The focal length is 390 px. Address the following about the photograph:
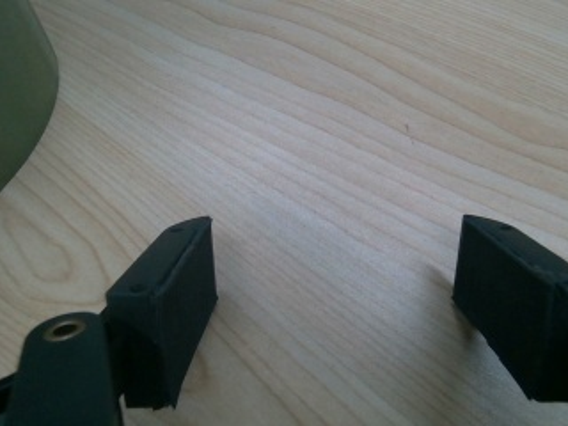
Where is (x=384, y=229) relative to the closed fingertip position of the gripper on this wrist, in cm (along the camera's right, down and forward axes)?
(1.5, -0.2, 0.1)

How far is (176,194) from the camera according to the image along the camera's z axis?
0.403ft

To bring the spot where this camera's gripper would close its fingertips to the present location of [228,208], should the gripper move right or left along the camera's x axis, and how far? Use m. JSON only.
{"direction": "left", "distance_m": 0.032}

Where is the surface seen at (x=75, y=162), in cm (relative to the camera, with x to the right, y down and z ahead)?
(-6.9, -1.7, 13.1)

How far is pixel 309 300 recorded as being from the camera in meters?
0.10

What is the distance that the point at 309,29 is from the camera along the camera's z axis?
163mm

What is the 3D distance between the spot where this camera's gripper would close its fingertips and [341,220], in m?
0.006

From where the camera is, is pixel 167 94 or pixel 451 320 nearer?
pixel 451 320

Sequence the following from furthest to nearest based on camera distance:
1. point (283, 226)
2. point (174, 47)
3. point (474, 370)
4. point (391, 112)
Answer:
point (174, 47), point (391, 112), point (283, 226), point (474, 370)

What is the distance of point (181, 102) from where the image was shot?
144 mm

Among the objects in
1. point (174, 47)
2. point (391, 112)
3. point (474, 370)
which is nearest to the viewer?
point (474, 370)

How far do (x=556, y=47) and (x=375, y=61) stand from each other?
0.08 metres

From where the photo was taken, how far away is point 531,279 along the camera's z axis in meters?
0.06

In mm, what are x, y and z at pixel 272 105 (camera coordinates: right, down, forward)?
(-4, -39, 141)

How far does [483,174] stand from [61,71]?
6.36 inches

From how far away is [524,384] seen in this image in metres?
0.07

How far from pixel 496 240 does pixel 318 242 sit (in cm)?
5.0

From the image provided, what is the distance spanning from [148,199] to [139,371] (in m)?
0.07

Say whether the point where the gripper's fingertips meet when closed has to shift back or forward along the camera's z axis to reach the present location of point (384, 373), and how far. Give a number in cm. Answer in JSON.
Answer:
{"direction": "back", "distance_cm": 1.9}

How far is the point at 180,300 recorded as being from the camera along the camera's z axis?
7.0cm

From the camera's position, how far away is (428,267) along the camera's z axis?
4.19 inches

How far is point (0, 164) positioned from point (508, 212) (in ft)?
0.52

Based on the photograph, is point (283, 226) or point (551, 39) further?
point (551, 39)

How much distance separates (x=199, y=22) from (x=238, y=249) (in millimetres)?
112

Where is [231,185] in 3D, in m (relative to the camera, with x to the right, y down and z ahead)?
(-0.016, -0.009, 0.124)

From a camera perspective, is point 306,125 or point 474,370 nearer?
point 474,370

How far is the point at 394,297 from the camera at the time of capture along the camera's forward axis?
0.10 m
